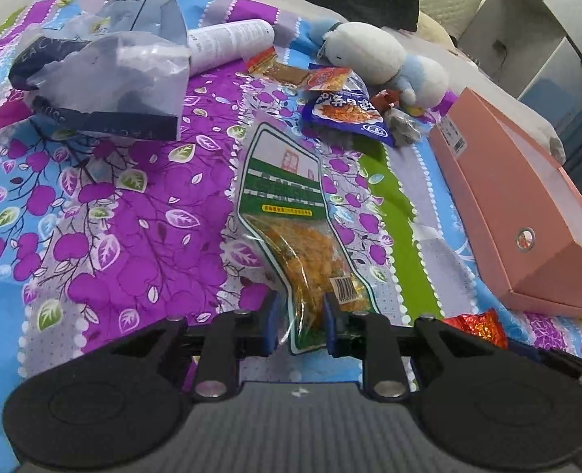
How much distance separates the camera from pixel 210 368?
0.07 m

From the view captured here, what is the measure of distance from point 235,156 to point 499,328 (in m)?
0.28

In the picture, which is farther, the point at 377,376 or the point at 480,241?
the point at 480,241

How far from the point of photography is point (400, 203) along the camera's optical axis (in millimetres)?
298

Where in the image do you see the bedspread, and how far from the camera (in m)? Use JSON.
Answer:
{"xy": [111, 233], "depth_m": 0.165}

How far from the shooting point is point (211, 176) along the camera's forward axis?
223mm

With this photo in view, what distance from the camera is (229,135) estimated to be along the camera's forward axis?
257 mm

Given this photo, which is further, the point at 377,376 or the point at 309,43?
the point at 309,43

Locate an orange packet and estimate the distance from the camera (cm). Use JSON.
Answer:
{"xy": [328, 78], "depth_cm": 36.1}

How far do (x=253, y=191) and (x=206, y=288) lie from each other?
0.220ft

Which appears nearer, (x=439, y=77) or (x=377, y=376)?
(x=377, y=376)

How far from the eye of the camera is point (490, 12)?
1.34 metres

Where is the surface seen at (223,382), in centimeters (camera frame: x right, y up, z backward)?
(-1.6, -3.4, -6.4)

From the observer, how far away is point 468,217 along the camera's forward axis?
1.087 feet

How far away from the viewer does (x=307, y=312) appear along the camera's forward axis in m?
0.14

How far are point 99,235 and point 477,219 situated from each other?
14.78 inches

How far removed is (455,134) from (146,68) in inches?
16.18

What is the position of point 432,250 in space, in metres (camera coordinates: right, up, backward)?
(0.141, -0.015, -0.281)

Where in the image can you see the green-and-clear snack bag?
(298, 233)

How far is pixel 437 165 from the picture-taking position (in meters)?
0.39
